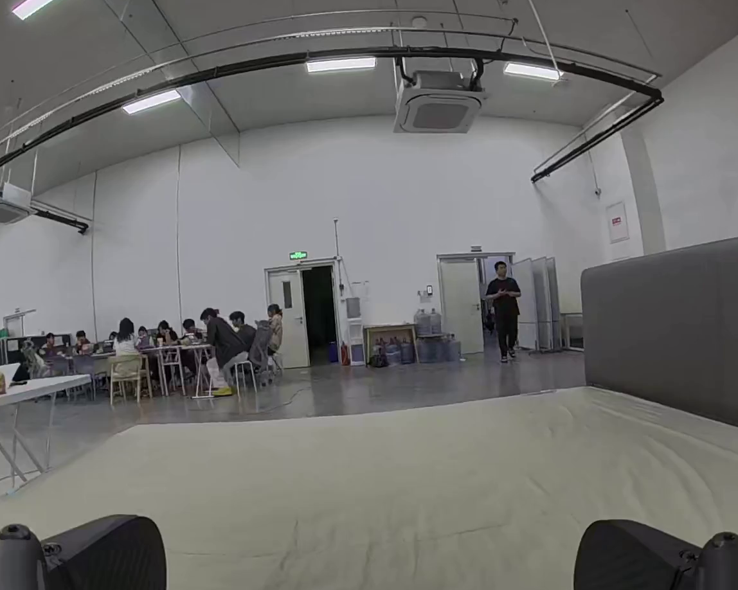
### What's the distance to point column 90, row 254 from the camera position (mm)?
7126 mm

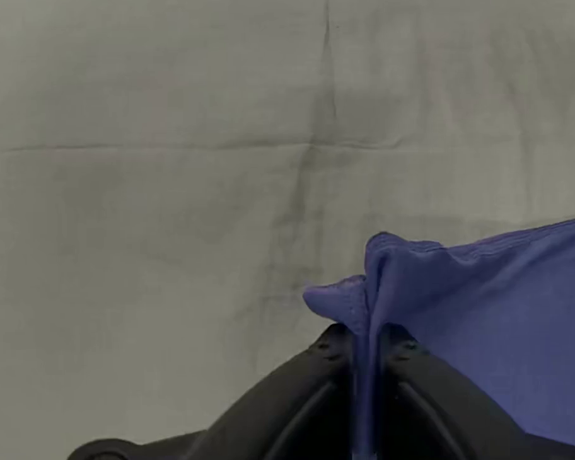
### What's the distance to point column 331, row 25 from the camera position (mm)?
239 mm

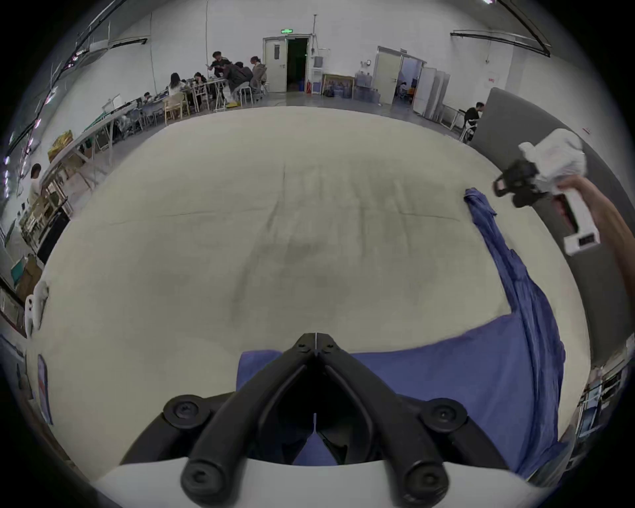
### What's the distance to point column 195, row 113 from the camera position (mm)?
3168 mm

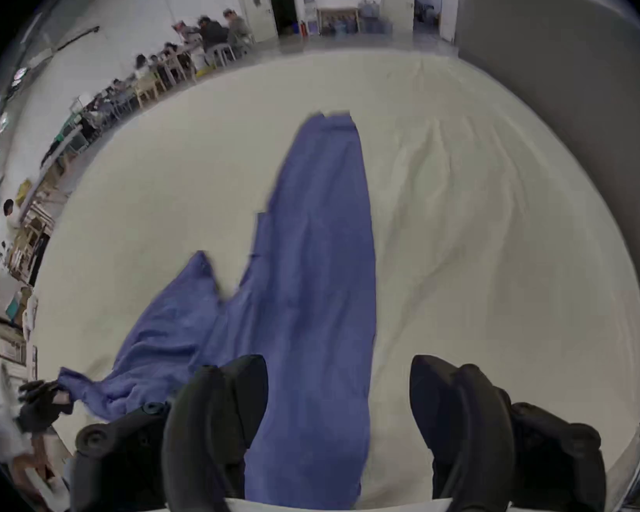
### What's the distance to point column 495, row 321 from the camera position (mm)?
167 mm

